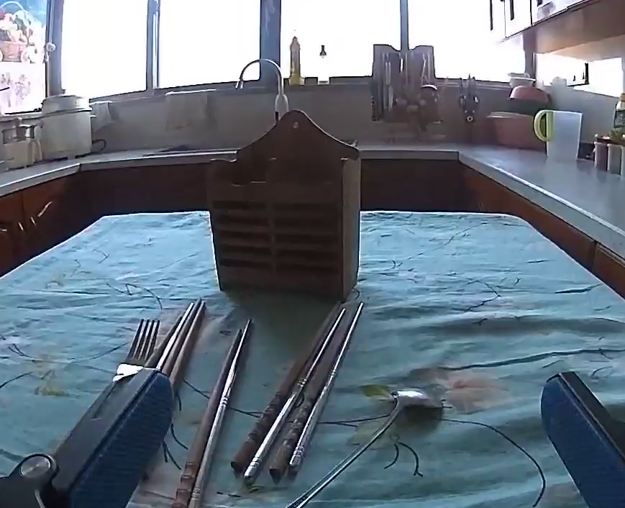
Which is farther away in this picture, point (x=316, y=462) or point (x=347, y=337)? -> point (x=347, y=337)
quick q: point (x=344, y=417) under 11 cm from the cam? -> No.
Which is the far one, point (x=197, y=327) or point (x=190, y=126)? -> point (x=190, y=126)
